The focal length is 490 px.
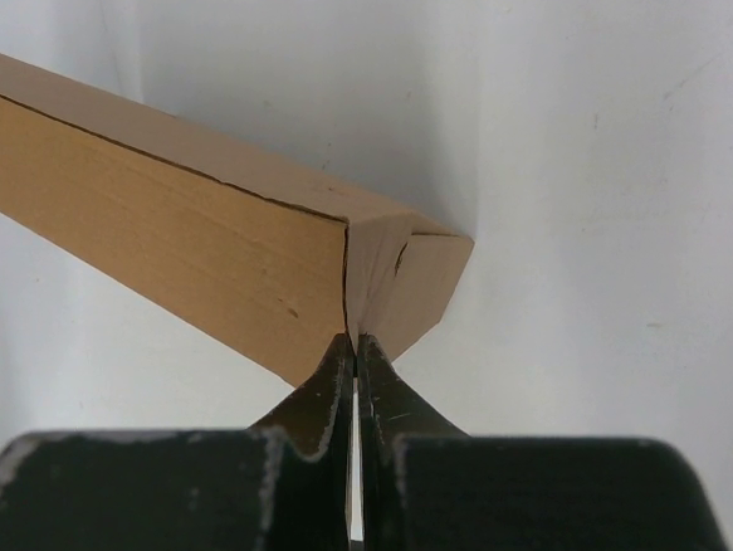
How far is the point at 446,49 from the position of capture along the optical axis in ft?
1.075

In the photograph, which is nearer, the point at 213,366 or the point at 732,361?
the point at 732,361

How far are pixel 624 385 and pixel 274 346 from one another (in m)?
0.240

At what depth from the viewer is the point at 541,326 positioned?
1.049 feet

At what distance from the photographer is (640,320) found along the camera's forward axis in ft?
0.985

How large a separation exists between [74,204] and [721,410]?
0.359 m

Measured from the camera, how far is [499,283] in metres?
0.327

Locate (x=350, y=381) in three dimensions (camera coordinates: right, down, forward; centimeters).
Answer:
(-0.4, 2.4, 10.9)

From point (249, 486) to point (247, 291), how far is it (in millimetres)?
142

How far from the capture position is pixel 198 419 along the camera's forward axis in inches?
16.42

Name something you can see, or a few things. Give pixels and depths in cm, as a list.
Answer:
- box (167, 210): 17.4 cm

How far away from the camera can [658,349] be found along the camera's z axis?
0.978ft

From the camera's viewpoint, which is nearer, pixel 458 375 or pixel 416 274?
pixel 416 274

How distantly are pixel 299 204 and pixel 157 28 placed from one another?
1.129 ft

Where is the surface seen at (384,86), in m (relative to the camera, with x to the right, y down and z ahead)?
(0.012, -0.131, 0.343)

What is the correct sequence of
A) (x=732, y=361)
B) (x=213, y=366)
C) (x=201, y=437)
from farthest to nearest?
1. (x=213, y=366)
2. (x=732, y=361)
3. (x=201, y=437)

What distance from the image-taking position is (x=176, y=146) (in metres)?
0.185

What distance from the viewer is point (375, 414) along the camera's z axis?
8.5 cm
